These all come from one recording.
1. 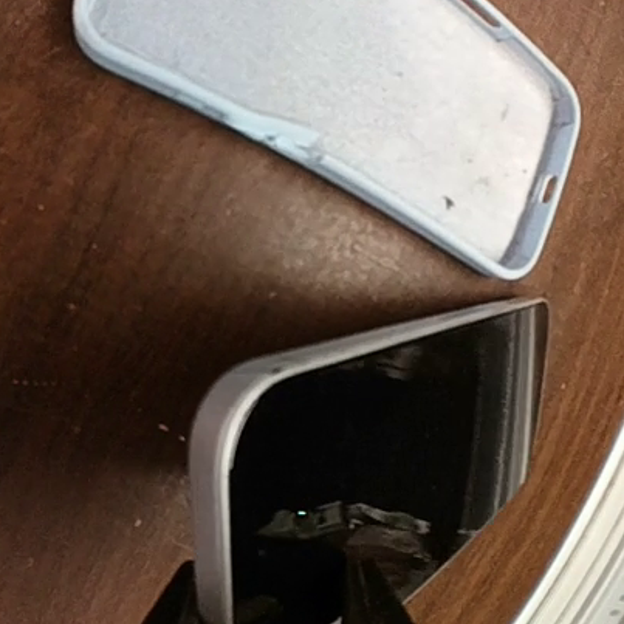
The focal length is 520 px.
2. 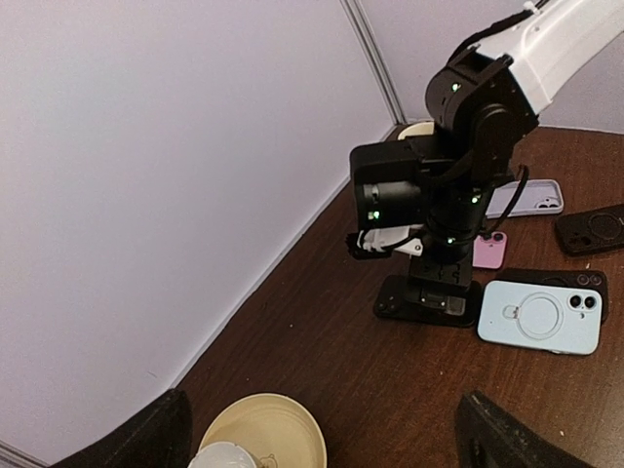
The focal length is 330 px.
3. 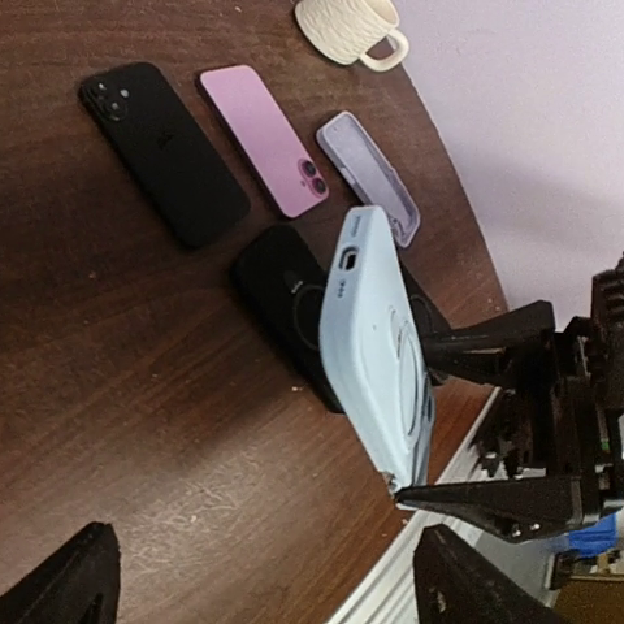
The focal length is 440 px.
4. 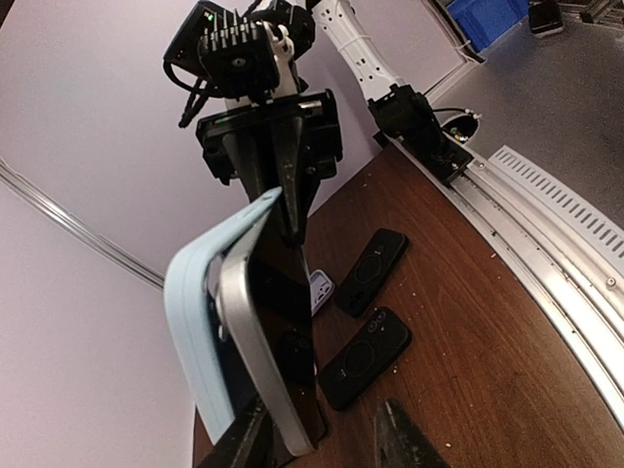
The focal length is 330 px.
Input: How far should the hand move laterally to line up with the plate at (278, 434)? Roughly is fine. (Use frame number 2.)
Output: 2 inches left to line up with the plate at (278, 434).
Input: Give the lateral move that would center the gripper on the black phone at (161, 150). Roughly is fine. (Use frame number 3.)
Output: Best guess: 3 inches left.
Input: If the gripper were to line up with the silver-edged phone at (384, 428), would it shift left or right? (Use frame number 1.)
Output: My answer: right.
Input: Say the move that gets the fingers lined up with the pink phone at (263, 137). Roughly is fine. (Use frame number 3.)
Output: Move the gripper 0 inches left and 3 inches up.
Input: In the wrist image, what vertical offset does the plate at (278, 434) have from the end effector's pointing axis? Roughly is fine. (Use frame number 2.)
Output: It's 12 inches down.
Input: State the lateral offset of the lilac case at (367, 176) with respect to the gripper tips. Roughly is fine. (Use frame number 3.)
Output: 4 inches right, roughly.
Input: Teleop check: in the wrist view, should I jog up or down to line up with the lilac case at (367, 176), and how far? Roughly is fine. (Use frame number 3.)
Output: The lilac case at (367, 176) is 2 inches up.
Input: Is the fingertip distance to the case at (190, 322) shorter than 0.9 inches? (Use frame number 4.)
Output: No.
